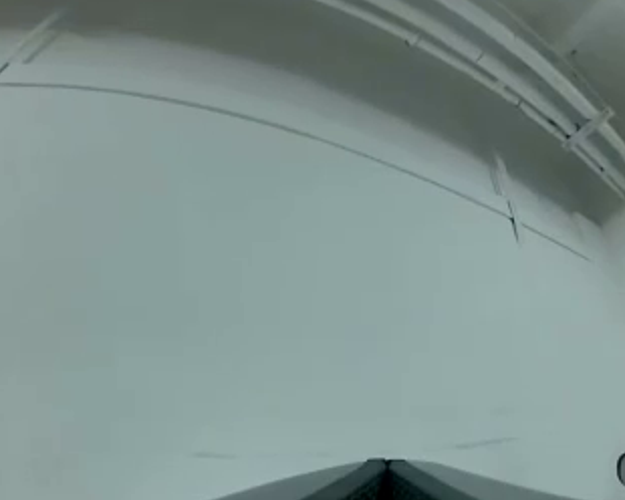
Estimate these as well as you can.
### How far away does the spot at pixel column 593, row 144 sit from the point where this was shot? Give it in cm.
Close to 147.2 cm.

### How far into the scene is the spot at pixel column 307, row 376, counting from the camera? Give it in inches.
Close to 28.1 in.

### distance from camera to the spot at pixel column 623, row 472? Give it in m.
The depth is 0.089 m.

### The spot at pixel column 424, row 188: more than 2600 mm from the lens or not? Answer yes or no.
no

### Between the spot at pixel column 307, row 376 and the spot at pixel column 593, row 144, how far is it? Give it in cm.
I'd say 221.6 cm.

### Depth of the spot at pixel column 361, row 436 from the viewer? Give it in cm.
Its depth is about 66.0 cm.

